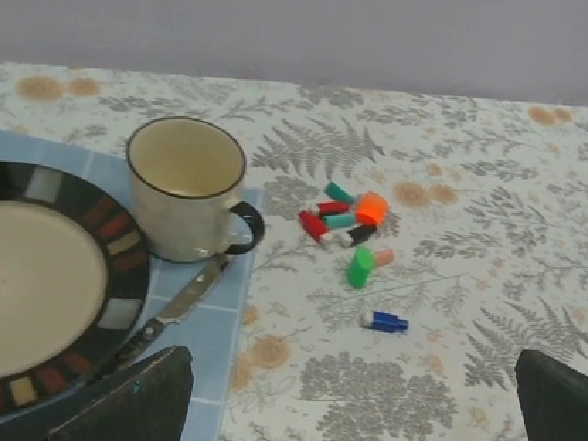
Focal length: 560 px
[request] Should the jaws be shifted right to match up with the knife?
[1] Yes [2] No
[reply] [2]
[request] Tell me the along-axis distance from the gripper's tips to the knife.
[1] 4.5 inches [2] 8.7 inches
[reply] [2]
